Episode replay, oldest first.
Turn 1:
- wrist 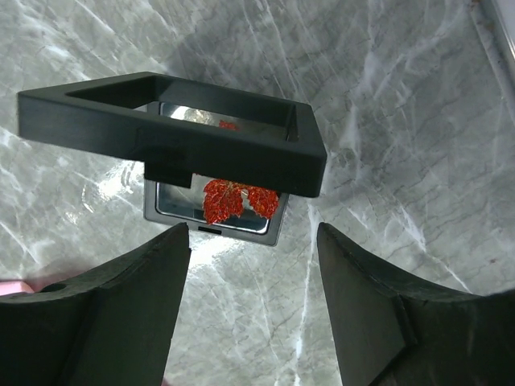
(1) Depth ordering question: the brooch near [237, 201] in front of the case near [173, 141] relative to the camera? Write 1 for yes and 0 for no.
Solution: 0
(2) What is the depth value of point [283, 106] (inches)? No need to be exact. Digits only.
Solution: 5
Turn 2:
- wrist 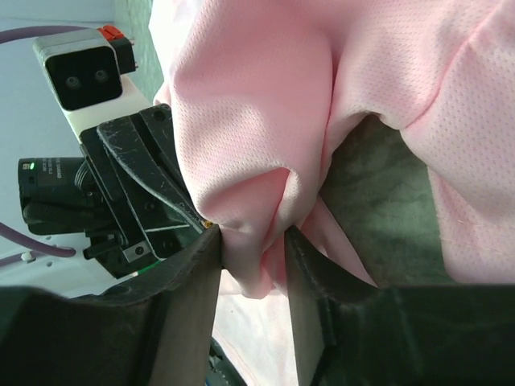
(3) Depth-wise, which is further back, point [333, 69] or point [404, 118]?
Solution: point [333, 69]
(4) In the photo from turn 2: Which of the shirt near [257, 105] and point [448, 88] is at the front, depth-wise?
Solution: point [448, 88]
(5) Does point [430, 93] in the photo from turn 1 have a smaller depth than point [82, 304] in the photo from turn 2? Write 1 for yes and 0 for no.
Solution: 0
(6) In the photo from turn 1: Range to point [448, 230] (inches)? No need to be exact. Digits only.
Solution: 6
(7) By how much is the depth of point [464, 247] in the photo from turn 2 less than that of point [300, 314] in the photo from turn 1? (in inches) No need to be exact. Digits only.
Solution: 4
